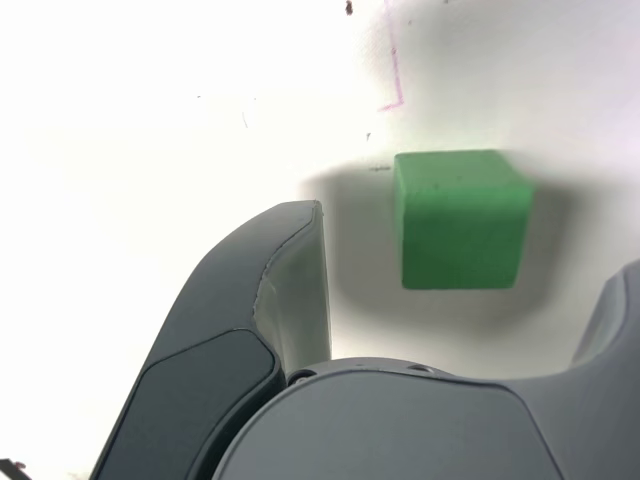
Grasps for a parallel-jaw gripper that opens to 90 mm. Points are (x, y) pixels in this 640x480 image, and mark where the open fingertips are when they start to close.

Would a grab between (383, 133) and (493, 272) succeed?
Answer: Yes

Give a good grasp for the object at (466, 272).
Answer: [[347, 164], [544, 235]]

